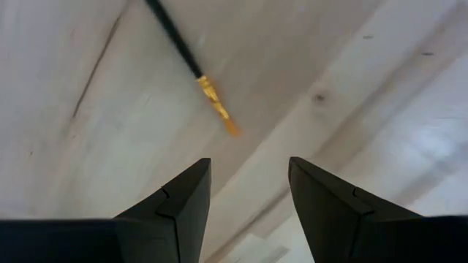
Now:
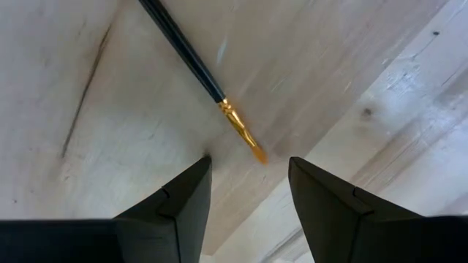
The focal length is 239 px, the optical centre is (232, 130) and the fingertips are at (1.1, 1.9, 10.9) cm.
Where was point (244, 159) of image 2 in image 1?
[219, 129]
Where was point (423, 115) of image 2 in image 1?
[367, 103]
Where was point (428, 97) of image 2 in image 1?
[369, 88]
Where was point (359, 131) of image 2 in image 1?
[314, 115]
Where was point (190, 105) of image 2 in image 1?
[177, 79]
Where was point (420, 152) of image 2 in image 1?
[367, 139]
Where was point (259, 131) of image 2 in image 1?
[231, 106]
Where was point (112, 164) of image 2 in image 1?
[113, 125]
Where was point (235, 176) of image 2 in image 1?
[212, 144]
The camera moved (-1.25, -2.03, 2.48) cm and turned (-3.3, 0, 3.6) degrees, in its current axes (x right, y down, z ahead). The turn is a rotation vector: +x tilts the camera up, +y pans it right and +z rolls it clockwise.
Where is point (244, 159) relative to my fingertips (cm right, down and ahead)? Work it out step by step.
In image 1: (219, 129)
Lens distortion: small
With the camera's turn undone = (219, 129) rotated by (3.3, 0, -3.6) degrees = (219, 116)
Disparity in y = 116 − 159 = -43 px
Pixels from centre = 116 − 130 = -14 px
Depth = (focal length × move down − pixels from centre × move ahead) / disparity = (239 × (-2.03) − (-14) × 2.48) / (-43) = (-485.17 − (-34.72)) / (-43) = -450.45 / (-43) = 10.5 cm
Right of the camera = (x − centre x) × depth / focal length = (244 − 232) × 10.5 / 239 = 0.5 cm
Down from the camera = (y − centre y) × depth / focal length = (159 − 130) × 10.5 / 239 = 1.3 cm
Offset = (right, down, depth) − fingertips = (0.5, 1.3, 10.5) − (1.1, 1.9, 10.9) = (-0.6, -0.6, -0.4) cm
Is that point where the fingertips would close? yes
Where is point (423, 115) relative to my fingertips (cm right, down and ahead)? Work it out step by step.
In image 1: (367, 103)
Lens distortion: small
With the camera's turn undone = (367, 103) rotated by (3.3, 0, -3.6) degrees = (366, 80)
Disparity in x = 366 − 423 = -57 px
Pixels from centre = 366 − 232 = 134 px
Depth = (focal length × move right − pixels from centre × move ahead) / disparity = (239 × (-1.25) − 134 × 2.48) / (-57) = (-298.75 − 332.32) / (-57) = -631.07 / (-57) = 11.1 cm
Right of the camera = (x − centre x) × depth / focal length = (423 − 232) × 11.1 / 239 = 8.9 cm
Down from the camera = (y − centre y) × depth / focal length = (115 − 130) × 11.1 / 239 = -0.7 cm
Offset = (right, down, depth) − fingertips = (8.9, -0.7, 11.1) − (1.1, 1.9, 10.9) = (7.8, -2.6, 0.2) cm
Is that point where the fingertips would close? no
